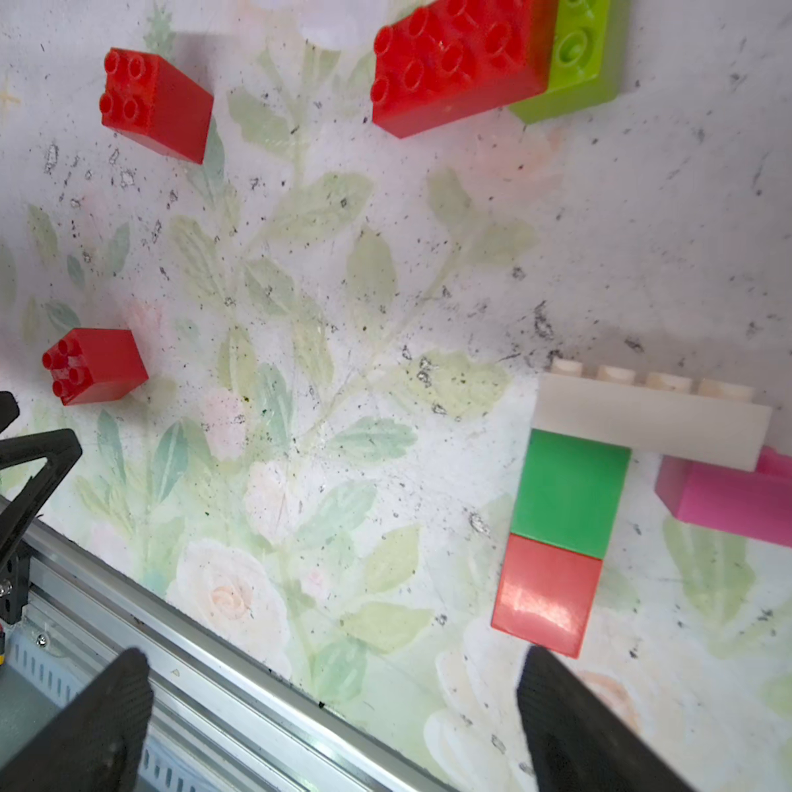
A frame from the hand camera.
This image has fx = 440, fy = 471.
What move in the plane normal to the approach direction makes the tool tip face the green brick located at (576, 471) head-on? A rough figure will do.
right: 84 mm / up: 1 mm
Horizontally speaking, is the pink brick located at (756, 504) right of the tool tip? (yes/no)
yes
What distance along the pointing axis separates the jaws from the pink brick located at (756, 504)? A rough figure will do.
~48 mm
Camera distance of the green brick located at (576, 471)? A rough figure will do.
~156 mm
